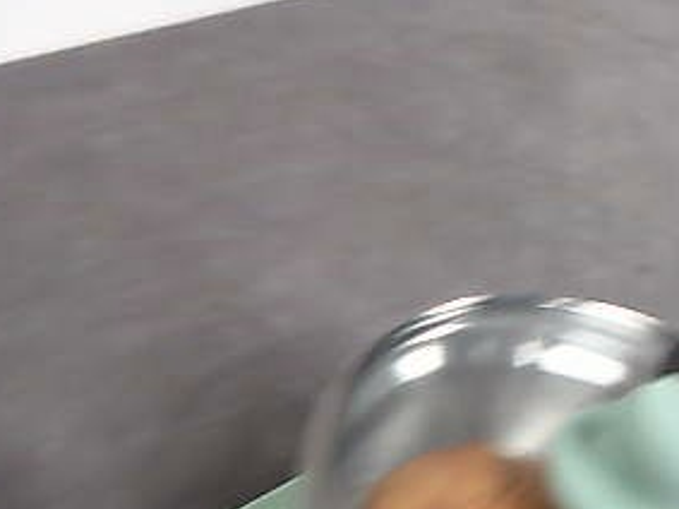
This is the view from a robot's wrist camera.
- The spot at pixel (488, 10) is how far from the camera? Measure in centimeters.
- Roughly 75.2 cm from the viewpoint.
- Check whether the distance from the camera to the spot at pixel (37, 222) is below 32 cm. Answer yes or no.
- No.
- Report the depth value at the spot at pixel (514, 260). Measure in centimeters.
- Its depth is about 57.0 cm.
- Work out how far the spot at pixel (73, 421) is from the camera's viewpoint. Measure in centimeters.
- Around 43.0 cm.
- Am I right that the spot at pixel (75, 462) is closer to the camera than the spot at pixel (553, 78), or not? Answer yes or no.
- Yes.
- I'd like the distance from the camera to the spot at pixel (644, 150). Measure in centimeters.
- Depth: 67.8 cm.
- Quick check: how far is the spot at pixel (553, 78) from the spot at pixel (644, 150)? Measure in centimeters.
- Best guess: 7.7 cm.
